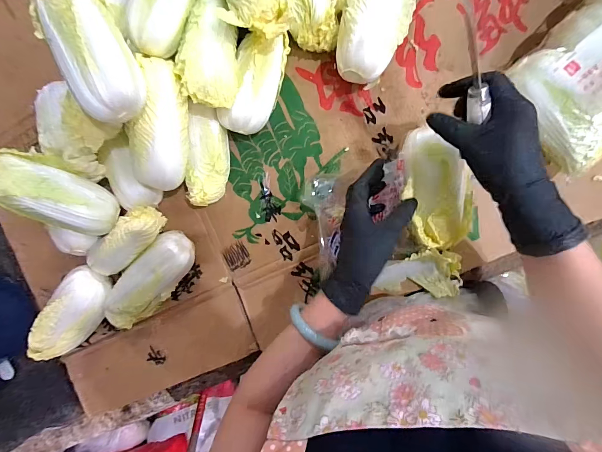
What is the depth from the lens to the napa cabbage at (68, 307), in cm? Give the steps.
Opposite edges: (99, 274), (39, 361)
Actual span across the line of sight ≈ 16.3 cm
Span in the image = sqrt((99 - 39)^2 + (361 - 274)^2) = 106 px
Focal length ≈ 330 px
Depth = focal length * actual span / span in the image = 330 * 16.3 / 106 = 50.7 cm
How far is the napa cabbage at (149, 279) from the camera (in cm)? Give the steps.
Opposite edges: (190, 239), (110, 323)
Actual span across the line of sight ≈ 17.2 cm
Span in the image = sqrt((190 - 110)^2 + (323 - 239)^2) = 116 px
Depth = focal length * actual span / span in the image = 330 * 17.2 / 116 = 48.9 cm
